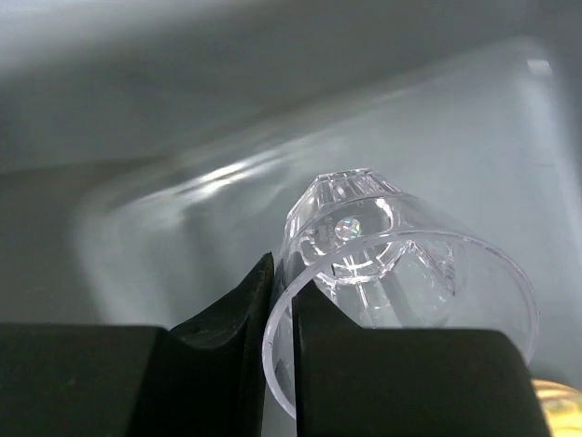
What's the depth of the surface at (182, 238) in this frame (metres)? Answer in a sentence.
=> The surface at (182, 238) is at a depth of 0.213 m.
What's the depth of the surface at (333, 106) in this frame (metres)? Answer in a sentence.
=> The surface at (333, 106) is at a depth of 0.221 m.
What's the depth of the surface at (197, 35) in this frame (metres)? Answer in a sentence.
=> The surface at (197, 35) is at a depth of 0.204 m.
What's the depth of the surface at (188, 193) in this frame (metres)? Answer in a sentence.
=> The surface at (188, 193) is at a depth of 0.211 m.
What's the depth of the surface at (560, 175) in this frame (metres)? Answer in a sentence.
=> The surface at (560, 175) is at a depth of 0.252 m.
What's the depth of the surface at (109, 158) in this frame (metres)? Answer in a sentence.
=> The surface at (109, 158) is at a depth of 0.202 m.
